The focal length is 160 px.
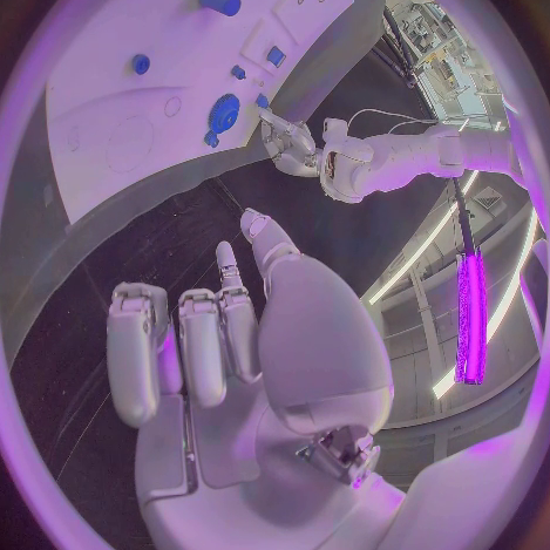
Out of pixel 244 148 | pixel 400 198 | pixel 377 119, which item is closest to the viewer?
pixel 244 148

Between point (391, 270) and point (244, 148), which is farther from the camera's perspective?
point (391, 270)

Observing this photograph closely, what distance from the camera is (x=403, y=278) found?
227.9cm

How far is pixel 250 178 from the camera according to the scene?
3.065 feet

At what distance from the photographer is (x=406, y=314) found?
219.5 cm

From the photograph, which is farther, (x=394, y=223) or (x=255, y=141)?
(x=394, y=223)

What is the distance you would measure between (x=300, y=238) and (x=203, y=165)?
2.894 ft

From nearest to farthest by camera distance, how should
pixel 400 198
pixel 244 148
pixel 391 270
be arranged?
pixel 244 148
pixel 400 198
pixel 391 270

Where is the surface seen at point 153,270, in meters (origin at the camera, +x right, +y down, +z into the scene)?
(-0.559, -0.018, 0.597)

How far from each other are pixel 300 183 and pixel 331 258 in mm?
505

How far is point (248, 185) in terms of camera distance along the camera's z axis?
953 mm

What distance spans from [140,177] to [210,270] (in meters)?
0.659

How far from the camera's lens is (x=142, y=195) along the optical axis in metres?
0.191

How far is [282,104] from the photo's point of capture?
333mm

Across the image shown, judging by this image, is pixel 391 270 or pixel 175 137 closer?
pixel 175 137

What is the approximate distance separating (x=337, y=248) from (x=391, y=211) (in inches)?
19.47

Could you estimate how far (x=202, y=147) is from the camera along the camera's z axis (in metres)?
0.240

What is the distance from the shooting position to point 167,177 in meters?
0.219

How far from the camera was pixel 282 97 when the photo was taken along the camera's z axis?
30.3 centimetres

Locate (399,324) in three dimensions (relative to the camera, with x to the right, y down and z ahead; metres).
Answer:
(2.191, 0.689, 2.240)

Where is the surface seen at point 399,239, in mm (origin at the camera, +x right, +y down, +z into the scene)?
(1031, -233, 1067)

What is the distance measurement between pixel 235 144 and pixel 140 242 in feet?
1.914

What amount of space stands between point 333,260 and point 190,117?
1.166 meters
